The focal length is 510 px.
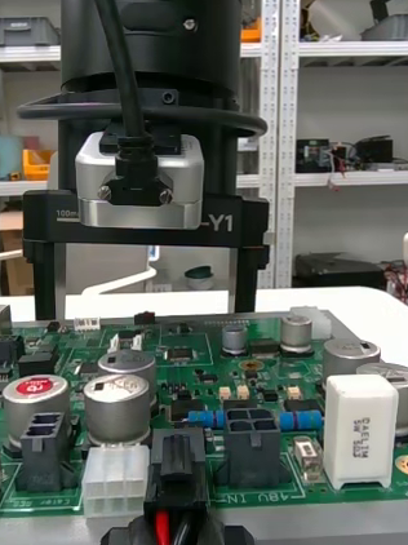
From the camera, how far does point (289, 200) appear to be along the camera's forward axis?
2.391 m

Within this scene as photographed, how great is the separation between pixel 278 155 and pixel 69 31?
86.70 inches

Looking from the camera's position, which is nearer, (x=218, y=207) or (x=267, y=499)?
(x=267, y=499)

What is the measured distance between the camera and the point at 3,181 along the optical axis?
231.9cm

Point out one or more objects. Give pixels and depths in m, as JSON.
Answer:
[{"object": "black plug", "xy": [178, 472], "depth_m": 0.106}, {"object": "black connector", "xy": [251, 451], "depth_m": 0.119}, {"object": "white connector", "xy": [118, 486], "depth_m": 0.111}]

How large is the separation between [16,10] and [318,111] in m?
1.590

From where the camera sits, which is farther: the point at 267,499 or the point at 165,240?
the point at 165,240

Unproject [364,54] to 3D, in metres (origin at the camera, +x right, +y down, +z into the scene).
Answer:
(0.712, -0.962, 2.337)

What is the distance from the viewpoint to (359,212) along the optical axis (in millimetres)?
2736

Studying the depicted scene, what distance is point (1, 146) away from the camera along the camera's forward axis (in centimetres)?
240.2

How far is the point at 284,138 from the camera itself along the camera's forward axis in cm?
235.5

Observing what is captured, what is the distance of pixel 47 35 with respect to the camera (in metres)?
2.197

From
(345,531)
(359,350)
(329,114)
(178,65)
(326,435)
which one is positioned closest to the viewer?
(345,531)

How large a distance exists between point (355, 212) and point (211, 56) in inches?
103.72

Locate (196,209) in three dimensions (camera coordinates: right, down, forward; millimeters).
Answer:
(-3, -21, 178)

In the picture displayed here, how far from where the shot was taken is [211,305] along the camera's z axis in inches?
29.27

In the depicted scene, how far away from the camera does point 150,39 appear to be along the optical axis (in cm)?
22.1

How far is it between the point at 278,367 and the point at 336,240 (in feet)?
8.768
